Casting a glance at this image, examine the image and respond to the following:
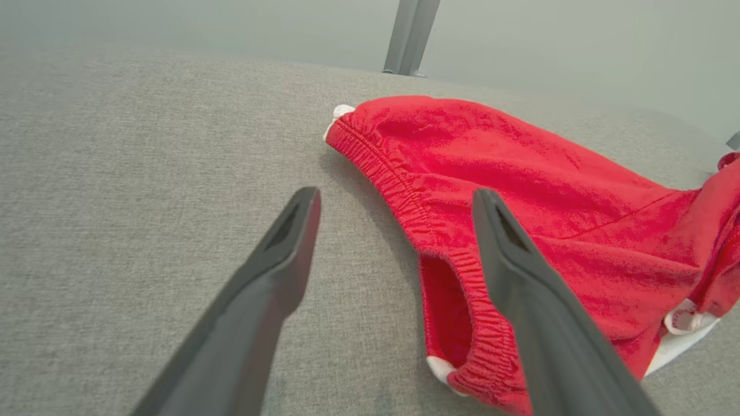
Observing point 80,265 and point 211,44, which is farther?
point 211,44

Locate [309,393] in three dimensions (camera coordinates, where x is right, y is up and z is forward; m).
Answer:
(-0.025, -0.078, 0.166)

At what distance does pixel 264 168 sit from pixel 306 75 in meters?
0.15

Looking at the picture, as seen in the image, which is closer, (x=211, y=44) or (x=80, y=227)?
(x=80, y=227)

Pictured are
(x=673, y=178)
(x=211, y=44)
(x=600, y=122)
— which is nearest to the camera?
(x=673, y=178)

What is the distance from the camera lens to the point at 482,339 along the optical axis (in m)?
0.14

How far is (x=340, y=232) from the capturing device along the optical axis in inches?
8.78

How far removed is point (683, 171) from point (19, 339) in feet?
1.76

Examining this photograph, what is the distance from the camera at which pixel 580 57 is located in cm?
75.1

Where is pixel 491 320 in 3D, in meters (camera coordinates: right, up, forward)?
(0.047, -0.043, 0.146)

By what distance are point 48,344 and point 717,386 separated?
0.34m

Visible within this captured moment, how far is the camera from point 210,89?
0.996 feet

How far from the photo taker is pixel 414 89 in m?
0.39

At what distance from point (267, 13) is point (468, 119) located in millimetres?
494

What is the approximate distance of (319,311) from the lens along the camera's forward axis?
189 mm

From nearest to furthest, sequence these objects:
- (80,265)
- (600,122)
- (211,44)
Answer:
(80,265) → (600,122) → (211,44)

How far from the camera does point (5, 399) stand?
14.2cm

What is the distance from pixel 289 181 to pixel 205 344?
184 millimetres

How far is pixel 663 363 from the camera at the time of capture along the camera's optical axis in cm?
20.8

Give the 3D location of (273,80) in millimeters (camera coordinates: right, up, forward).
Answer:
(-88, 118, 340)

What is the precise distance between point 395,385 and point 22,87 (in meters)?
0.32

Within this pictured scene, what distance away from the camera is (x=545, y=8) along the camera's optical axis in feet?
2.20
